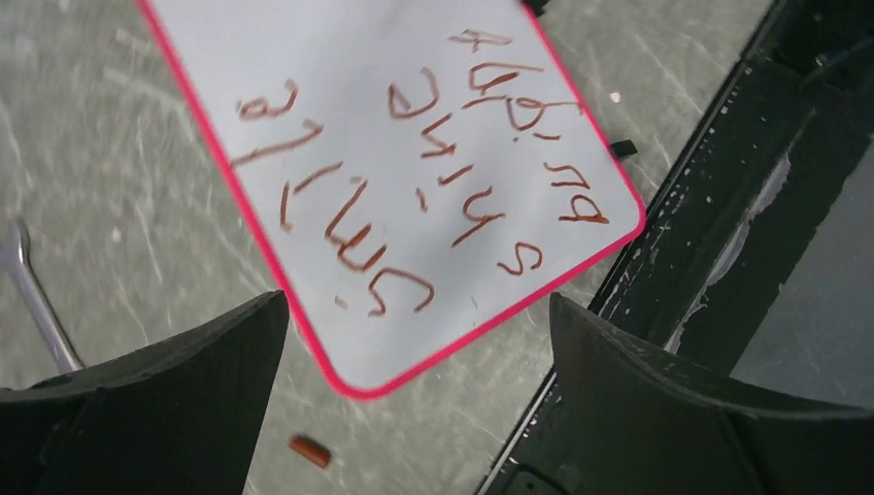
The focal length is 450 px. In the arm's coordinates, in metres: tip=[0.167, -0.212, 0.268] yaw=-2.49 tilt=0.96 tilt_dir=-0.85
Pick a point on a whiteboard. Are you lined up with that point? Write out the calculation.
Whiteboard: at (432, 188)
Going straight down, the gripper lands at: (446, 292)
Offset right in the image ≈ -0.011 m
Offset up in the image ≈ 0.068 m
Image right, in the arm's axes = (cos(yaw), sin(yaw)) = (cos(-2.49), sin(-2.49)) = (-0.795, -0.606)
Image up, in the arm's axes = (-sin(yaw), cos(yaw)) = (0.606, -0.795)
Move = offset right × image right + offset up × image up = -0.011 × (-0.795, -0.606) + 0.068 × (0.606, -0.795) = (0.050, -0.047) m
New position = tip + move = (0.167, -0.212) + (0.050, -0.047) = (0.217, -0.259) m
Length of the move = √(0.050² + (-0.047)²) = 0.069 m
Lined up (within 0.02 m)? 0.069 ≥ 0.02, so no
